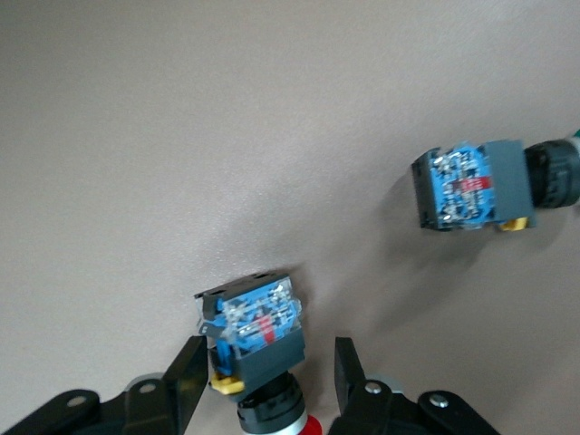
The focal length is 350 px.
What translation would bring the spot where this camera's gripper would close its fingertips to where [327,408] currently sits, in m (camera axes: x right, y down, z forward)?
(0.027, 0.029, 0.006)

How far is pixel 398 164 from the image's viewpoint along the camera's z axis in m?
0.171

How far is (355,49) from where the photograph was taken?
173 mm

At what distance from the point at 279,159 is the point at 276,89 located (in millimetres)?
36

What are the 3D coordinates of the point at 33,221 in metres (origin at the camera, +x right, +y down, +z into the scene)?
(-0.134, 0.000, 0.180)

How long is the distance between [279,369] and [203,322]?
0.121 ft

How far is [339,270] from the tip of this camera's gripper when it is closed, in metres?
0.051

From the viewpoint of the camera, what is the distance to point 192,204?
17.6 centimetres

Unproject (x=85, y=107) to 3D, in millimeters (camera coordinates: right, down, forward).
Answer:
(-107, -59, 180)

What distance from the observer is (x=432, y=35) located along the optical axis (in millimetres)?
172

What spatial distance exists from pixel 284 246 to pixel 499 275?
0.105 m

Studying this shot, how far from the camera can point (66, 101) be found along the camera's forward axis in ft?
0.592

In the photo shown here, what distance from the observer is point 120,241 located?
0.177m

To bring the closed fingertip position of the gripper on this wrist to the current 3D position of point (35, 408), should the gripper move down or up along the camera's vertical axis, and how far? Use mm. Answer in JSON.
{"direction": "down", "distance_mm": 33}

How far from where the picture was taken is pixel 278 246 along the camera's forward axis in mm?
173

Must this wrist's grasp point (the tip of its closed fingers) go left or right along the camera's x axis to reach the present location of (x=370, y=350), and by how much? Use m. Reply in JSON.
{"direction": "right", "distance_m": 0.048}

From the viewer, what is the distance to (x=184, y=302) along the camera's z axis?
175 mm

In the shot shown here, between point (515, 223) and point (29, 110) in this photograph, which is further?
point (29, 110)

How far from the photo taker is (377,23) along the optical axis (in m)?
0.173

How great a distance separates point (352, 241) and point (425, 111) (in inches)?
2.87

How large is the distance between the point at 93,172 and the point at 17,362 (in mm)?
105

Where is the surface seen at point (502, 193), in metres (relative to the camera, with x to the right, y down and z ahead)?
(0.085, -0.011, 0.142)

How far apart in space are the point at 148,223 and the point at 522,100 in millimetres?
194

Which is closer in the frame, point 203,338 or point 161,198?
point 203,338
